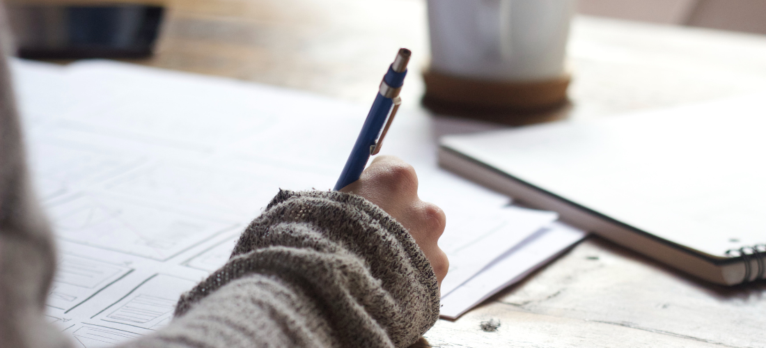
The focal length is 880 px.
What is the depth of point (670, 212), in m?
0.582
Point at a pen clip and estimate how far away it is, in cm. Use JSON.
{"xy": [385, 129], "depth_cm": 50.0}
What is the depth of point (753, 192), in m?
0.613
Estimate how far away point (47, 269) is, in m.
0.333
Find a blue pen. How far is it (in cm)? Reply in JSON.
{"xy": [376, 120], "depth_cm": 49.3}
